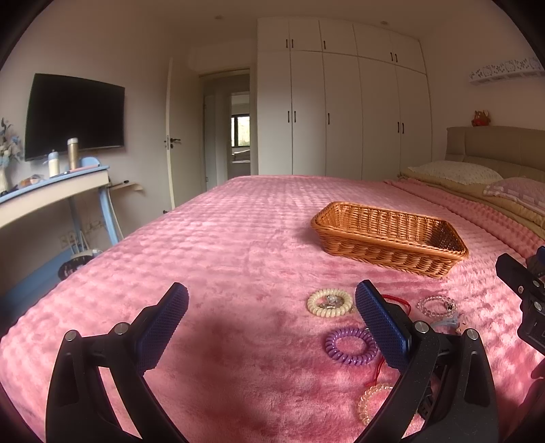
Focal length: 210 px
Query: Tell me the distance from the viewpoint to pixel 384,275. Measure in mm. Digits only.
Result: 292
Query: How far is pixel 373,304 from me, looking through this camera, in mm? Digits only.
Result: 85
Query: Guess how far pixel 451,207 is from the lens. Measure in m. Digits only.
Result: 0.677
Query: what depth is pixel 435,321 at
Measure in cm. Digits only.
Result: 18.0
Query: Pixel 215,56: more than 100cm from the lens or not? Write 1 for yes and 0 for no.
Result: 1
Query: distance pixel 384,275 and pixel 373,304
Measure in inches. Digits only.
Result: 9.8
